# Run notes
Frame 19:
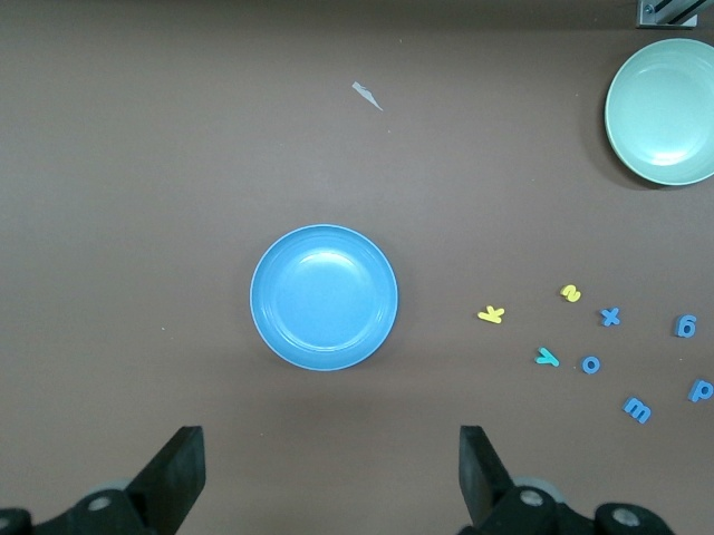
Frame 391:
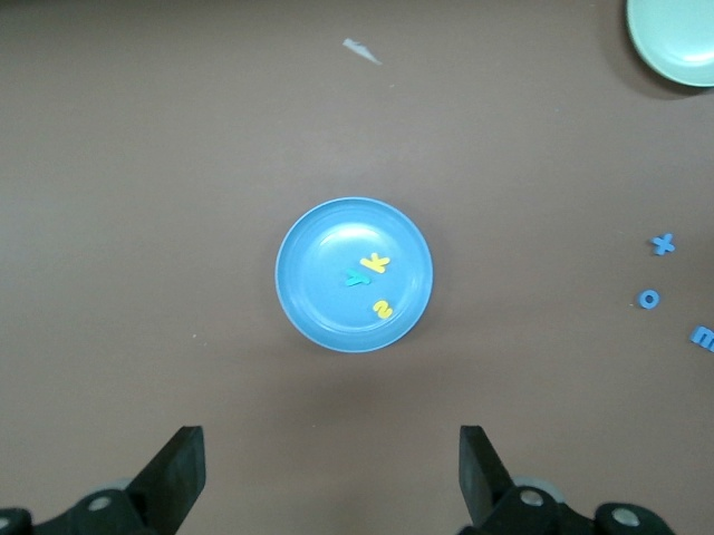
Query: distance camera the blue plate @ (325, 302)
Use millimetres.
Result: 563 mm
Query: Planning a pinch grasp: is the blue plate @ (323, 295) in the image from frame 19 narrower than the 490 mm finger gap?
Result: Yes
